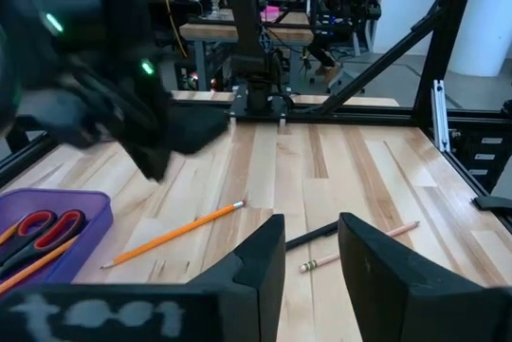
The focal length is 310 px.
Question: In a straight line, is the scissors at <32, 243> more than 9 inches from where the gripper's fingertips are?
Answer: Yep

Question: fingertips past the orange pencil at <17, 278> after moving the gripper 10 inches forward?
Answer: Yep

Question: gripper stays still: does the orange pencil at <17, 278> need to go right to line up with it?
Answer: Yep

